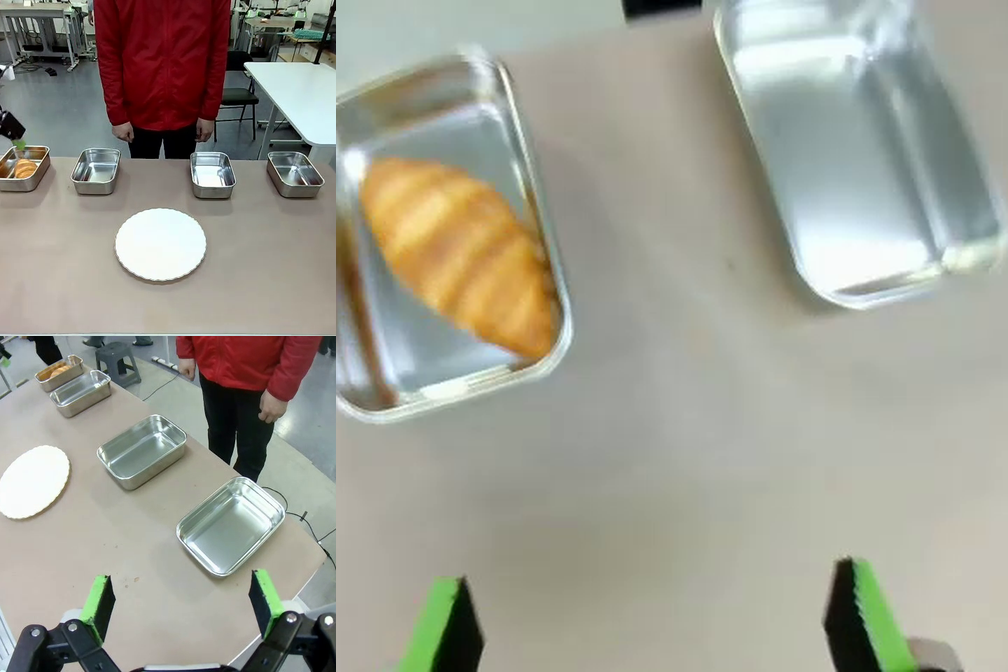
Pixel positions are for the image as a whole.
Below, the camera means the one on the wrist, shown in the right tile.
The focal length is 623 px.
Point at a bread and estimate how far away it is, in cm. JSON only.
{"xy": [460, 256], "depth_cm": 29.9}
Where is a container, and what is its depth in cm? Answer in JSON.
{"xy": [413, 322], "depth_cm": 34.5}
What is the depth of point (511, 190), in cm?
33.6
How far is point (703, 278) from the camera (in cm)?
33.9
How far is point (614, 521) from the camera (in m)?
0.347
